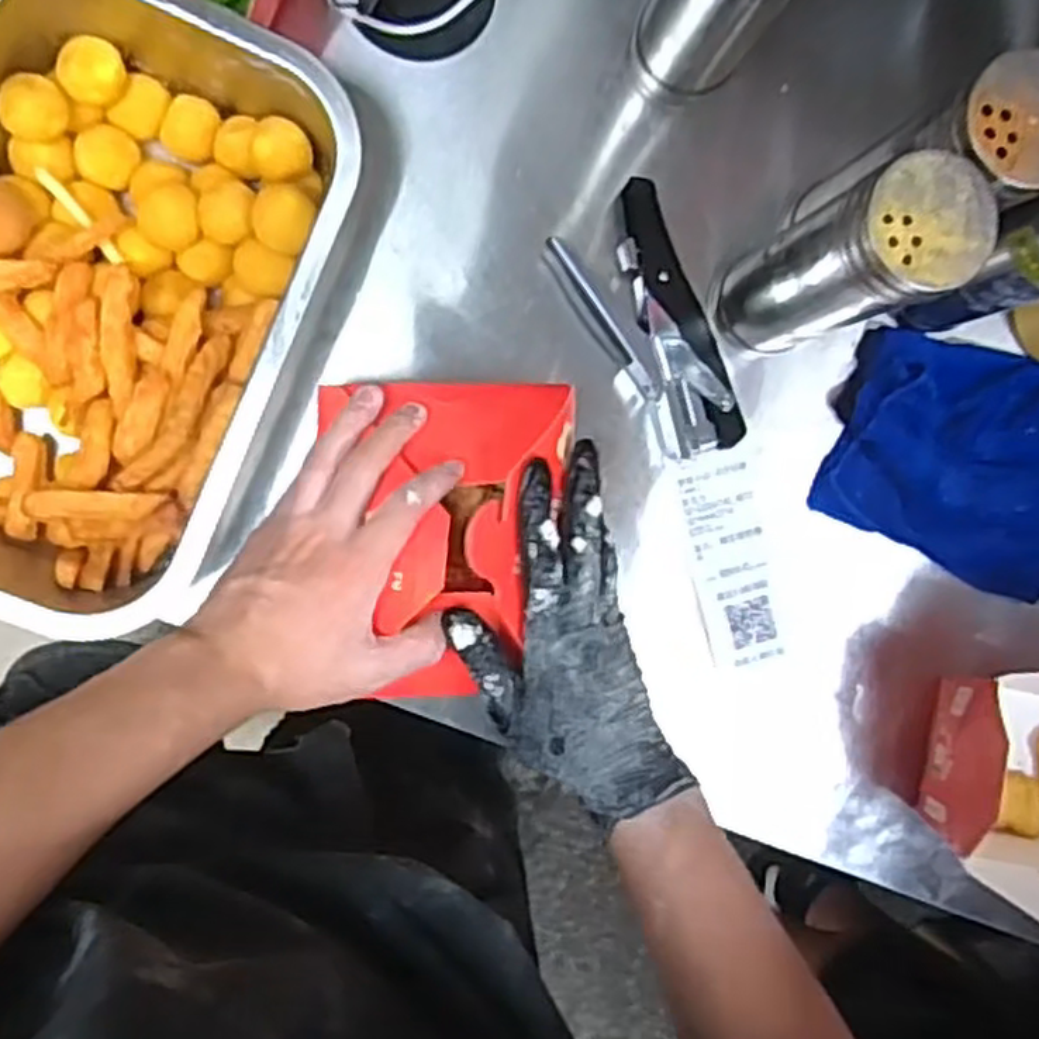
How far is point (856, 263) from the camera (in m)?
0.49
